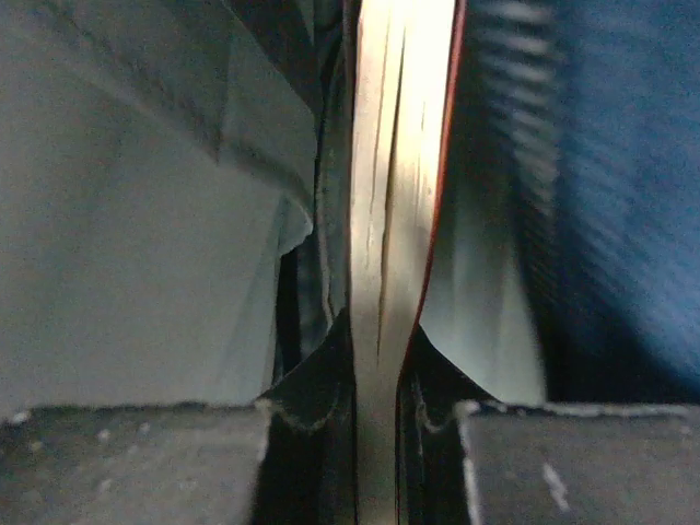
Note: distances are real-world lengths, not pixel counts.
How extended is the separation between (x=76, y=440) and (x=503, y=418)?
3.1cm

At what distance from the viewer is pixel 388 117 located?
79 mm

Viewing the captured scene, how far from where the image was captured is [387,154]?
0.08 m

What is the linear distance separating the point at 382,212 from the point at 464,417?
51 millimetres

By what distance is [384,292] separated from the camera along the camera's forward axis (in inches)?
3.51

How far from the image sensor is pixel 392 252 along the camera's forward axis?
3.42 inches

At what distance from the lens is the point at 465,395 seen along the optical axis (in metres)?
0.08

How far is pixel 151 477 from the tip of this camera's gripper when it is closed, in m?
0.12

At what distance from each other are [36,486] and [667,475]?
0.137ft

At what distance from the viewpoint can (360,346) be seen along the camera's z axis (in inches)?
3.63

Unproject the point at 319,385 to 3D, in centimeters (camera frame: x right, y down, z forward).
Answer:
(-0.5, 2.2, 8.7)

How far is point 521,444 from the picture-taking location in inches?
1.28

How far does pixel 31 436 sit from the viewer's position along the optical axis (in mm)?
35

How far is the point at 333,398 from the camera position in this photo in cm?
8.1

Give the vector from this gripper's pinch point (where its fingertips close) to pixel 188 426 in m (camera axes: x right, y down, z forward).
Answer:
(-0.021, -0.006, -0.115)

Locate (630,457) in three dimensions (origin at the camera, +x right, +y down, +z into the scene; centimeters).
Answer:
(1.9, 1.3, 3.1)

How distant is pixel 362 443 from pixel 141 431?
0.07m

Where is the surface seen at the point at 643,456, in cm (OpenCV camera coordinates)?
(2.0, 1.3, 3.1)
